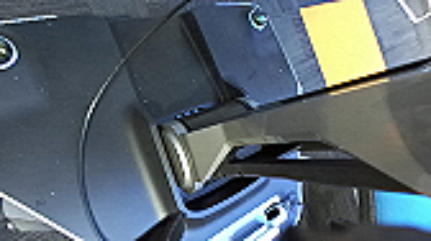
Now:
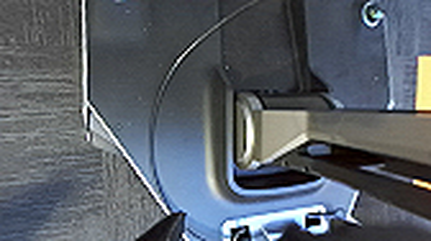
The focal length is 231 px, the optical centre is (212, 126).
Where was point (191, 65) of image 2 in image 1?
[106, 111]
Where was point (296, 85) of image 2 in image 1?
[217, 97]
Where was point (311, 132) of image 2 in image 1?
[232, 140]
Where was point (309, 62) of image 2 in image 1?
[220, 74]
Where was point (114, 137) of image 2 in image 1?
[38, 214]
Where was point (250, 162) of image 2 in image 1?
[193, 185]
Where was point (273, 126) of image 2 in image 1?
[199, 145]
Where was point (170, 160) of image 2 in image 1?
[114, 214]
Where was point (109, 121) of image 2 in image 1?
[26, 201]
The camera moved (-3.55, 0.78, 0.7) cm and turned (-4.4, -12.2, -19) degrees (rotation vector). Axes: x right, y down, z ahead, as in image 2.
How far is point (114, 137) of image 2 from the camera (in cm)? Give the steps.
Same point in image 1: (38, 214)
Lens distortion: small
With the camera's turn undone = (38, 214) rotated by (4.4, 12.2, 19) degrees = (94, 140)
Shift in x = 94 - 114 = -20 px
Pixels from centre = 94 - 212 = -118 px
Depth = (focal length * move right - pixels from centre * move ahead) / shift = (231 * (-3.55) - (-118) * 0.7) / (-20) = (-820.05 - (-82.6)) / (-20) = -737.45 / (-20) = 36.9 cm
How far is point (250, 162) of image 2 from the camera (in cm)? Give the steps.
Same point in image 1: (193, 185)
Lens distortion: small
With the camera's turn undone = (193, 185) rotated by (4.4, 12.2, 19) degrees = (226, 165)
Shift in x = 226 - 250 = -24 px
Pixels from centre = 226 - 212 = 14 px
Depth = (focal length * move right - pixels from centre * move ahead) / shift = (231 * (-3.55) - 14 * 0.7) / (-24) = (-820.05 - 9.8) / (-24) = -829.85 / (-24) = 34.6 cm
